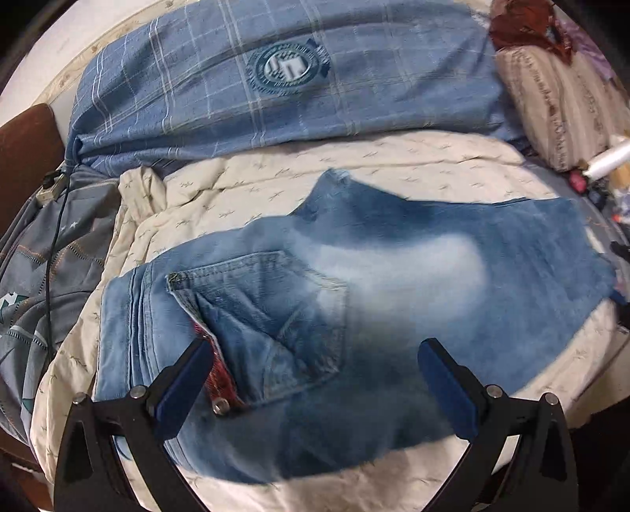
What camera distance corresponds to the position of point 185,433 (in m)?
0.100

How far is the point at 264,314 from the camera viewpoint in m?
0.158

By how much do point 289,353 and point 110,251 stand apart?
0.351 m

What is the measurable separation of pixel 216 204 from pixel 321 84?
0.293m

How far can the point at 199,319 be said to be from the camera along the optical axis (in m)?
0.148

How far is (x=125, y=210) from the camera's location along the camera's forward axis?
31.5cm

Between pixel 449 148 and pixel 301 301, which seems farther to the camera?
pixel 449 148

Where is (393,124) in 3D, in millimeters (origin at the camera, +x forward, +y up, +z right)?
(353, 257, 140)

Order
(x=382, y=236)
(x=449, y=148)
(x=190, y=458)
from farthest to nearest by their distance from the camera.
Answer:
(x=449, y=148) → (x=382, y=236) → (x=190, y=458)

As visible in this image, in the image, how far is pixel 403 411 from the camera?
11.2cm

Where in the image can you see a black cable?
(51, 256)

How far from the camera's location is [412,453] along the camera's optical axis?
12.0cm

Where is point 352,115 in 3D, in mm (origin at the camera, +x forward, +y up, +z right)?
(361, 274, 68)

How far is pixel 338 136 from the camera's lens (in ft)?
1.215

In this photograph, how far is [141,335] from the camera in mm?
141

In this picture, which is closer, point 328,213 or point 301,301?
point 301,301

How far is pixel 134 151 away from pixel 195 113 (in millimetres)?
140

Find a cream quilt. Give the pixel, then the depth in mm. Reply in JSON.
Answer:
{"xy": [275, 184], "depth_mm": 332}

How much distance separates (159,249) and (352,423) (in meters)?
0.303
